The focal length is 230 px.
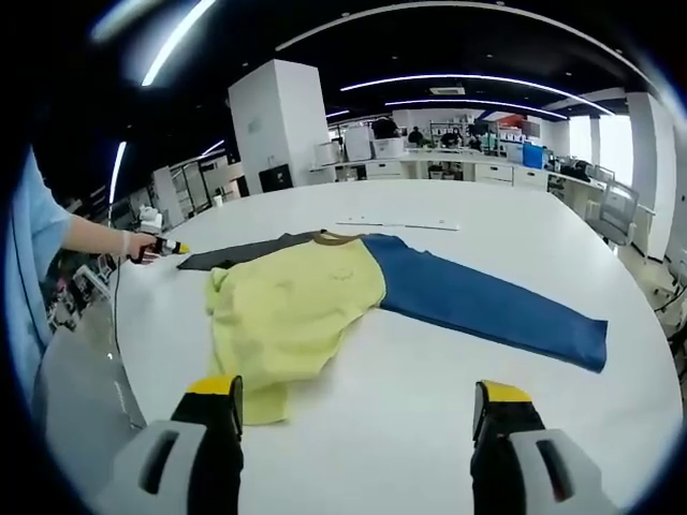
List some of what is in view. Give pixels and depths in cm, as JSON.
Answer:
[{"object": "white pillar", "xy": [284, 123], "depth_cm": 223.0}, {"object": "garment", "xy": [311, 300], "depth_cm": 28.5}, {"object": "long blue sleeve", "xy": [483, 306], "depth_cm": 24.1}, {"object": "white bench", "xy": [451, 429], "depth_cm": 13.2}]

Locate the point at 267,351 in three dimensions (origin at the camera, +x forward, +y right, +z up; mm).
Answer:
(189, -79, -69)

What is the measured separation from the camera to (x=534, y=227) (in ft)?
1.318

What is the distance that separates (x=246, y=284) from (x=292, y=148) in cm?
270.8

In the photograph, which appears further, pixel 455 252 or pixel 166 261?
pixel 166 261

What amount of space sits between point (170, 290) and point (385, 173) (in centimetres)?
225.2

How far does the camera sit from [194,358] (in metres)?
0.234

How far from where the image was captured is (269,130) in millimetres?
2333

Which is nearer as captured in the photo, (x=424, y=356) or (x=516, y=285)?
(x=424, y=356)

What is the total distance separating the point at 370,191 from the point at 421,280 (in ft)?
1.990

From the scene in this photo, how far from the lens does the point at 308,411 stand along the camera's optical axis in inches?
6.79

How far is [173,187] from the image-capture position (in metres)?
4.093

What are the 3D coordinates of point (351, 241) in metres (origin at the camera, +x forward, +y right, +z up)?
(0.419, -0.006, 0.063)

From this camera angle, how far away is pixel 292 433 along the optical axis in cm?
15.3

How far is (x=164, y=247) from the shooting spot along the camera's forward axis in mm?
458

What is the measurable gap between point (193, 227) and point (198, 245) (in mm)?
465

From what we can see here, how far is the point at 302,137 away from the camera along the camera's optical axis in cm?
251.4

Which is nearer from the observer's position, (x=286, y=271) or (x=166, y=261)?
(x=286, y=271)
